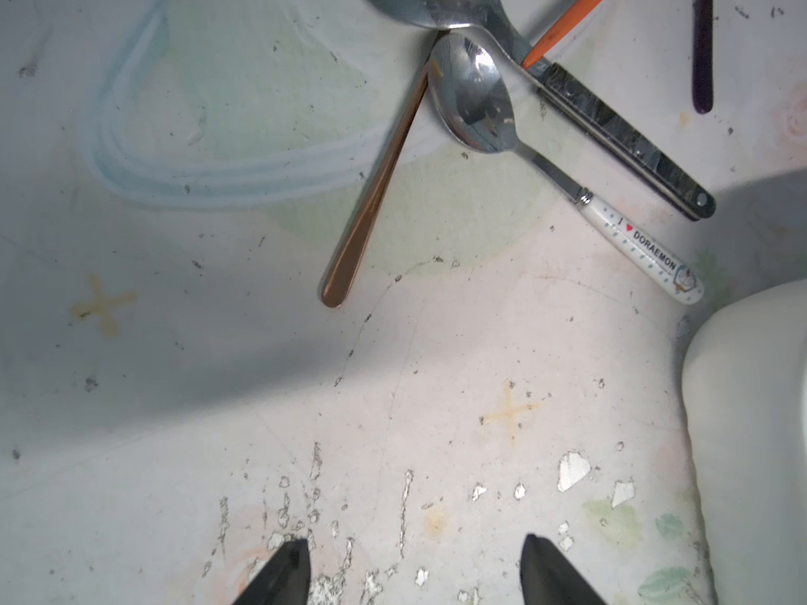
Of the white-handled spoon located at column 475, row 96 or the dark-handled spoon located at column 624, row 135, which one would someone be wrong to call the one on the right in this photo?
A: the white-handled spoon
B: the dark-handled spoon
A
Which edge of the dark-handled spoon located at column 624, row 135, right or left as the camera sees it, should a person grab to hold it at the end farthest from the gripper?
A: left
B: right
B
